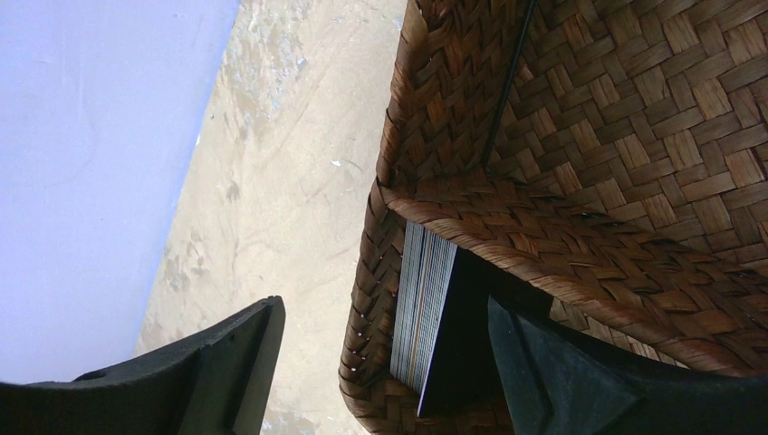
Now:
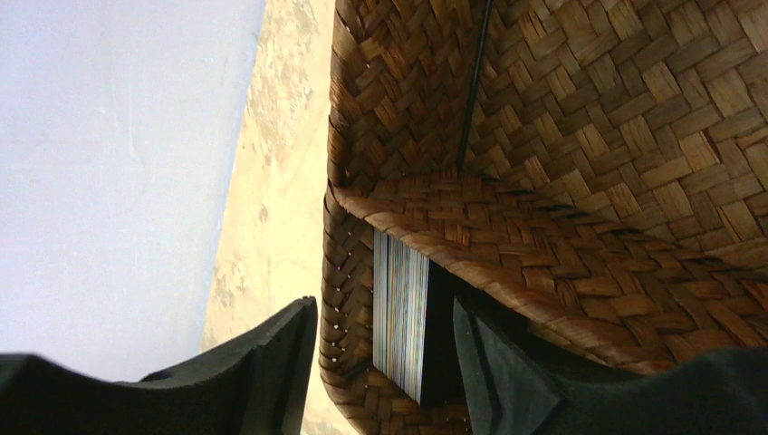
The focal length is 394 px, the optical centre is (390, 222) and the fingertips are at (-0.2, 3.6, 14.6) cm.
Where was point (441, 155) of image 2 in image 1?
[469, 155]
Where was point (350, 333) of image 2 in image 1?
[371, 341]
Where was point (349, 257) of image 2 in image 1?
[380, 261]
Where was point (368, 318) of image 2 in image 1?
[388, 325]
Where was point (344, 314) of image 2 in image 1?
[368, 321]
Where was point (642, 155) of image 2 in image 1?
[685, 168]
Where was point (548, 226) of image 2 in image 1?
[593, 234]
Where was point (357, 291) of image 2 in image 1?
[382, 296]
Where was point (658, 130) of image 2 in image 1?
[705, 146]
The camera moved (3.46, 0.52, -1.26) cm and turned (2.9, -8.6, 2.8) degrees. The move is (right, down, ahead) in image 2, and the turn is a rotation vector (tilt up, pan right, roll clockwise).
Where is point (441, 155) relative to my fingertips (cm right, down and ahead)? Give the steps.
Same point in image 1: (469, 155)
Lens distortion: small
With the camera's turn undone = (469, 155) rotated by (-2.9, 8.6, -2.8) degrees = (529, 168)
Parallax in x = 529 − 441 = 88 px
Pixels from centre = 529 − 390 = 139 px
Depth = (focal length × move right − pixels from centre × move ahead) ÷ parallax = (394 × 3.46 − 139 × (-1.26)) ÷ 88 = (1363.24 − (-175.14)) ÷ 88 = 1538.38 ÷ 88 = 17.5 cm
Right of the camera = (x − centre x) × depth ÷ focal length = (441 − 390) × 17.5 ÷ 394 = 2.3 cm
Down from the camera = (y − centre y) × depth ÷ focal length = (155 − 222) × 17.5 ÷ 394 = -3.0 cm
Offset = (right, down, depth) − fingertips = (2.3, -3.0, 17.5) − (-0.2, 3.6, 14.6) = (2.5, -6.6, 2.9) cm
Would closing now pinch that exact spot? no
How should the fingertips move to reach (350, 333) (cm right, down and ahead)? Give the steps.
Same point in image 1: (371, 341)
Lens distortion: small
With the camera's turn undone = (371, 341) rotated by (-2.9, 8.6, -2.8) degrees = (437, 363)
Parallax in x = 437 − 350 = 87 px
Pixels from centre = 437 − 390 = 47 px
Depth = (focal length × move right − pixels from centre × move ahead) ÷ parallax = (394 × 3.46 − 47 × (-1.26)) ÷ 87 = (1363.24 − (-59.22)) ÷ 87 = 1422.46 ÷ 87 = 16.4 cm
Right of the camera = (x − centre x) × depth ÷ focal length = (350 − 390) × 16.4 ÷ 394 = -1.7 cm
Down from the camera = (y − centre y) × depth ÷ focal length = (333 − 222) × 16.4 ÷ 394 = 4.6 cm
Offset = (right, down, depth) − fingertips = (-1.7, 4.6, 16.4) − (-0.2, 3.6, 14.6) = (-1.5, 1.0, 1.8) cm
Would closing now pinch that exact spot? no
